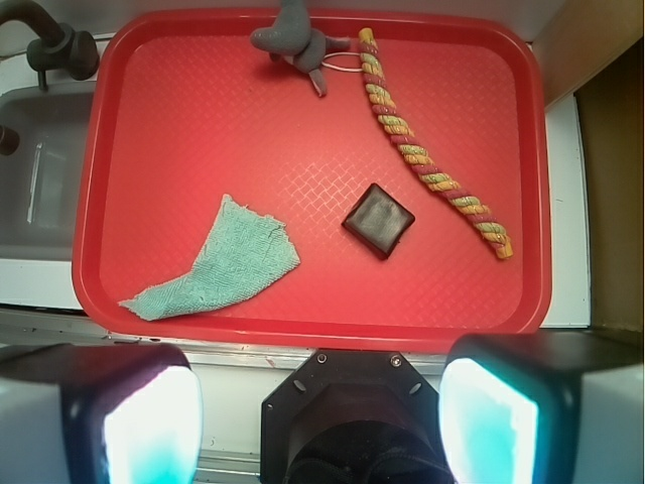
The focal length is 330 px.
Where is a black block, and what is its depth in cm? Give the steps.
Position in the image: (378, 220)
Edges: (357, 203), (399, 238)
Apparent size = √((399 − 357)² + (238 − 203)²) = 55 px
Physical size ≈ 4.9 cm
Distance = focal length × physical size / apparent size = 330 × 4.9 / 55 = 29.4 cm
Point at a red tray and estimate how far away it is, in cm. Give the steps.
Position in the image: (180, 120)
Edges: (85, 169), (547, 189)
Apparent size = √((547 − 85)² + (189 − 169)²) = 462 px
Physical size ≈ 44.3 cm
Distance = focal length × physical size / apparent size = 330 × 44.3 / 462 = 31.6 cm
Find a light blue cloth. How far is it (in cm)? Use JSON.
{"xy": [217, 265], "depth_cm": 30.8}
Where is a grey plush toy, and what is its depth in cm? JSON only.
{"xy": [293, 43], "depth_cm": 28.7}
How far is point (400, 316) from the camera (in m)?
0.304
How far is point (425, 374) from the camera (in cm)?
29.3
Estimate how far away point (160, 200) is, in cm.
32.3
